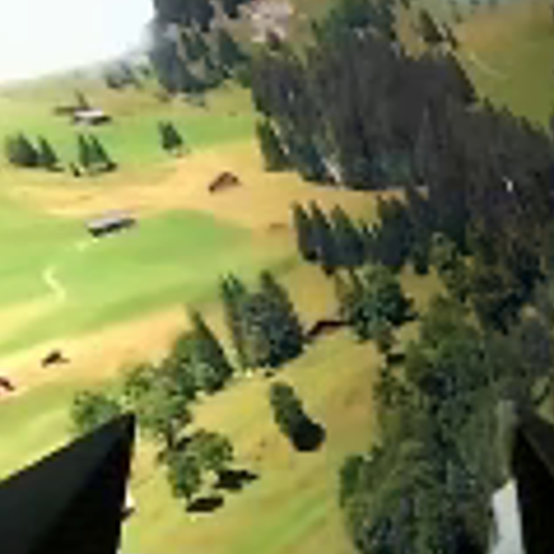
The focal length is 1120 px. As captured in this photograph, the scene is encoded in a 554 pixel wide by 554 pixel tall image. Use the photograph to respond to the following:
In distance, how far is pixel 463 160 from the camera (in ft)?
2.147

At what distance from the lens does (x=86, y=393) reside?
1.656 feet

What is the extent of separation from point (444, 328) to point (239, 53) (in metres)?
0.186

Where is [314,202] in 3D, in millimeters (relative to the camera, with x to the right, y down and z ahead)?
(20, -39, 593)

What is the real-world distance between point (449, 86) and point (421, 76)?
0.020 metres

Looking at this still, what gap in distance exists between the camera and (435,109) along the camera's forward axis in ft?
2.142

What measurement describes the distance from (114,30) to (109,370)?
0.556 ft

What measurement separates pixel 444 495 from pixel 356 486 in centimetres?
5.6

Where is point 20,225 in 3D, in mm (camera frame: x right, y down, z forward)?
(-115, -23, 506)

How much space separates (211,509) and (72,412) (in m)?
0.080

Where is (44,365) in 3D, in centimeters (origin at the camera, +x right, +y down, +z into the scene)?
(-10.3, 3.9, 49.7)

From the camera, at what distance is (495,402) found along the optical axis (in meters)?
0.623

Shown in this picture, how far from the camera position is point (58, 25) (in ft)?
1.765

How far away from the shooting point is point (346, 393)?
57.4cm

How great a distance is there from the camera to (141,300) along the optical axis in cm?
52.9

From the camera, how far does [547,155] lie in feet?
2.261

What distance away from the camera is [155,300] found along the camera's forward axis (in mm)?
532

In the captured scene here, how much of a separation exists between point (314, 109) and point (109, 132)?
12.3cm
